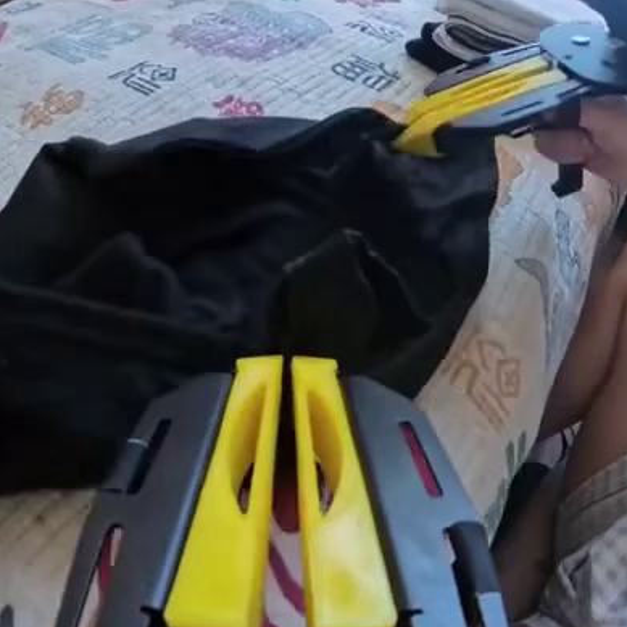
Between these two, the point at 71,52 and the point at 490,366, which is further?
the point at 71,52

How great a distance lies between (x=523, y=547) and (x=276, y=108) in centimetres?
67.6

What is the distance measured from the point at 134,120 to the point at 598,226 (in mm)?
511

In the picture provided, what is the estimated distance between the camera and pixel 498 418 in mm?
294

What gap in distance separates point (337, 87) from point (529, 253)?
28.2 centimetres

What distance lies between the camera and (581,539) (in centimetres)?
48.8

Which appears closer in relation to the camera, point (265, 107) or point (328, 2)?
point (265, 107)

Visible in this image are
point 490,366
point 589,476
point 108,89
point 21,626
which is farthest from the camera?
point 589,476

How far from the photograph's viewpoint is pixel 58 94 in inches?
16.58

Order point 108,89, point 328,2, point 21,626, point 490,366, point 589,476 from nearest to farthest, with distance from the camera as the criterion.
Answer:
point 21,626 < point 490,366 < point 108,89 < point 589,476 < point 328,2

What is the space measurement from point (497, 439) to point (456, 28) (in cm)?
47.6

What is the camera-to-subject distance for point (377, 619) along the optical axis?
59 mm

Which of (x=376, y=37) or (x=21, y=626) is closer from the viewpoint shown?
(x=21, y=626)

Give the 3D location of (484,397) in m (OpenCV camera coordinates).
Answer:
(0.116, 0.055, 0.291)

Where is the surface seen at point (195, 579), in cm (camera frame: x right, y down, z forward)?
(-1.9, 4.2, 6.3)

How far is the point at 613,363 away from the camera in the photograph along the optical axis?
1.675ft

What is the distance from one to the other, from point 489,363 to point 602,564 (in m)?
0.285

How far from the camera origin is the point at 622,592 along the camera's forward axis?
32.1 centimetres

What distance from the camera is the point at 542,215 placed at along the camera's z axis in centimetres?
39.8

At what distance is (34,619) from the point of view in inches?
6.62

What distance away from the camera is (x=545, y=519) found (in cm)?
60.0

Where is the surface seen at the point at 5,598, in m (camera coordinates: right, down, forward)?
(-0.162, 0.148, 0.173)

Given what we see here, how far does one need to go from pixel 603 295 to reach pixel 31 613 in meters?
0.657
